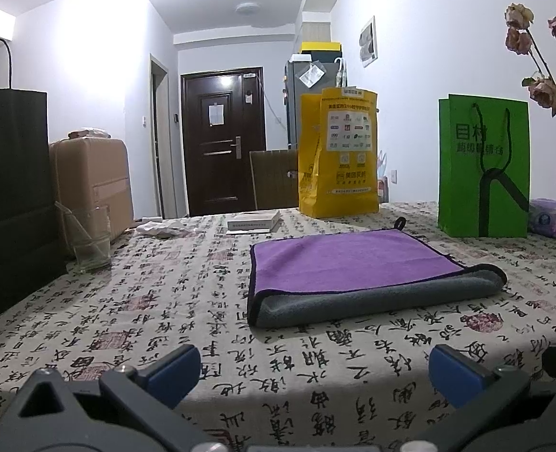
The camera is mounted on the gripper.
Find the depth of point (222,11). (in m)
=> It's about 3.80 m away.
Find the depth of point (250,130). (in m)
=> It's about 4.84 m away.
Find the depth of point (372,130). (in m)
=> It's about 0.83 m away.
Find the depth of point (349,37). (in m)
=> It's about 2.95 m away.
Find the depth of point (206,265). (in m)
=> It's about 0.54 m away.
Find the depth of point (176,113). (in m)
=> It's about 4.69 m away.
